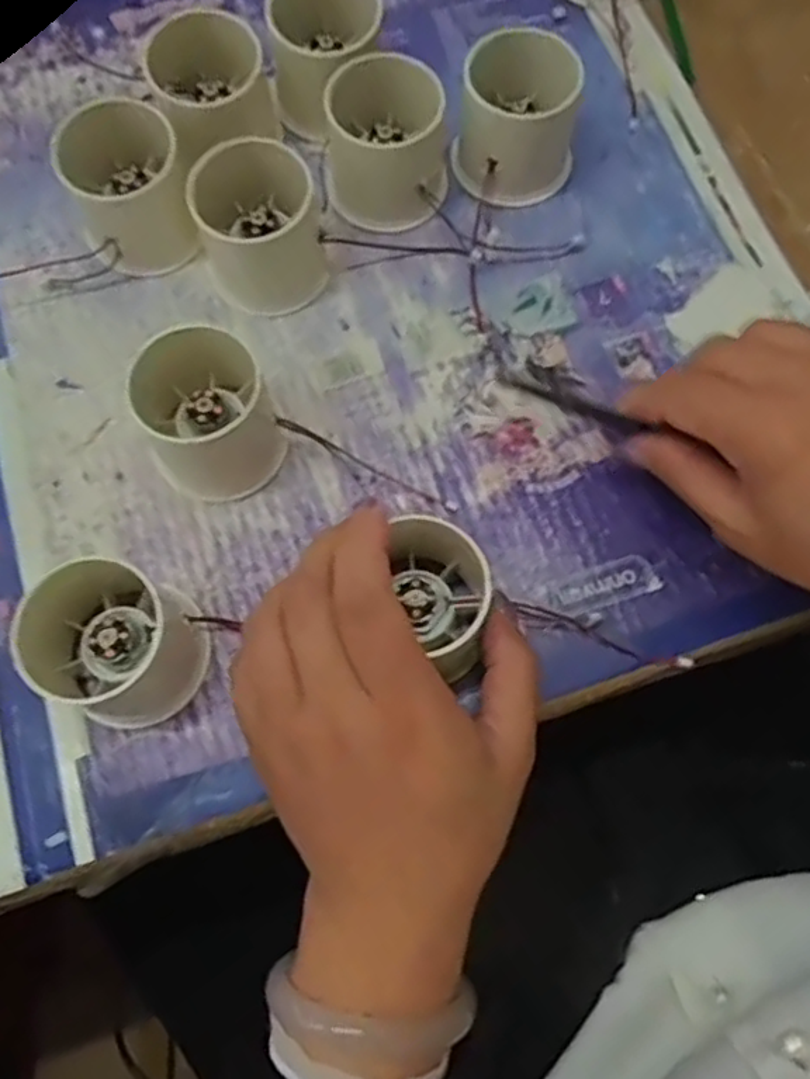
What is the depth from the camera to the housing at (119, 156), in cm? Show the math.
Opposite edges: (101, 99), (144, 275)
Real size across the view ≈ 8.1 cm
Apparent size = √((144 − 101)² + (275 − 99)²) = 181 px
Focal length ≈ 790 px
Depth = focal length × real size / apparent size = 790 × 8.1 / 181 = 35.4 cm
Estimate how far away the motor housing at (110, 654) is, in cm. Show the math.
Opposite edges: (9, 643), (211, 643)
Real size across the view ≈ 7.4 cm
Apparent size = 211 − 9 = 202 px
Depth = focal length × real size / apparent size = 790 × 7.4 / 202 = 28.9 cm
